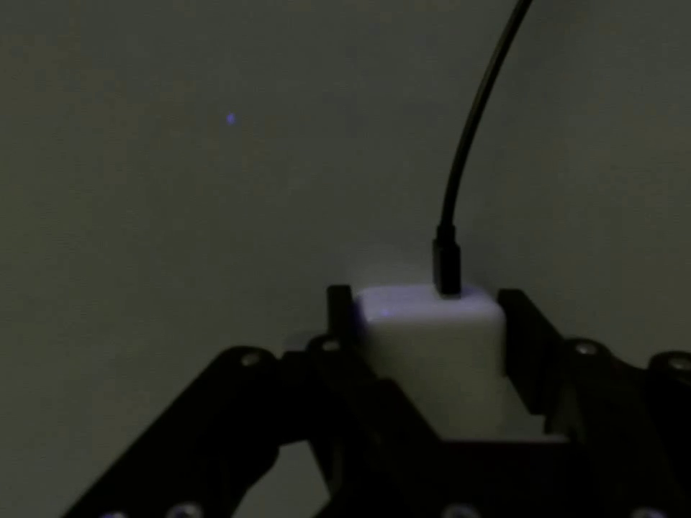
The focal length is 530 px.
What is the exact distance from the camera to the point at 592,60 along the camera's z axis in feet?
0.538

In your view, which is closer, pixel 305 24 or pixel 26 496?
pixel 305 24

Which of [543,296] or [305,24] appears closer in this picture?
[305,24]

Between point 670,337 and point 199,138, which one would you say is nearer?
point 199,138

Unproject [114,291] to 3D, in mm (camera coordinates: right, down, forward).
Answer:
(-75, 11, 169)

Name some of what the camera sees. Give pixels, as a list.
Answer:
- cord (467, 130)

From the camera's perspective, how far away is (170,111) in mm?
158

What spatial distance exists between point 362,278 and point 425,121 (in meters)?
0.054

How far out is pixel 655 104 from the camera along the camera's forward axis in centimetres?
16.9

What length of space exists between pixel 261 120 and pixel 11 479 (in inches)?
5.94

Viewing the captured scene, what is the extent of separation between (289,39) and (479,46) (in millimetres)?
57

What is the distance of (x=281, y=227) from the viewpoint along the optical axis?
0.168 meters

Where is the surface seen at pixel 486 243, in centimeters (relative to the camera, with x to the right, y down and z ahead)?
(4.6, -0.5, 17.5)

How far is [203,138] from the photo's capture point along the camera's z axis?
16.0 cm

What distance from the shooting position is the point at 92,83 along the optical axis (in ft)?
0.507

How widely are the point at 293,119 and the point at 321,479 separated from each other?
125 millimetres

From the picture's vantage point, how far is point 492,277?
0.583ft

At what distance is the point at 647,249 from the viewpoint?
18.0cm
